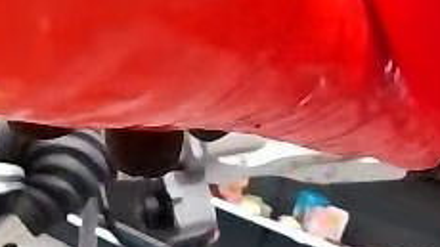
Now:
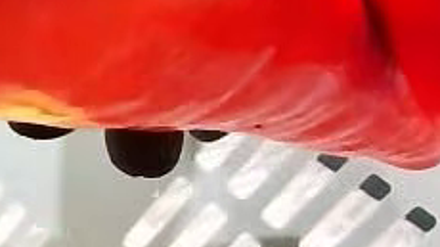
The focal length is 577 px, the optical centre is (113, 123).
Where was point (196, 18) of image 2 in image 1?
on the gripper
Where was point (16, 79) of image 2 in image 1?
on the gripper
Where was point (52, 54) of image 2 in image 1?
on the gripper
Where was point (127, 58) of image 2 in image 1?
on the gripper
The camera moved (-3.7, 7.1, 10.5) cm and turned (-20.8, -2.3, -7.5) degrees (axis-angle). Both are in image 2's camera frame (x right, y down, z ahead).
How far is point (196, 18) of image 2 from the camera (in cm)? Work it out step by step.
In image 1: it moves with the camera, so can't triangulate
Depth by eye: about 6.8 cm
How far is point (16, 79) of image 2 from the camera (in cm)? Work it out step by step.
In image 1: it moves with the camera, so can't triangulate
Depth by eye: about 6.3 cm
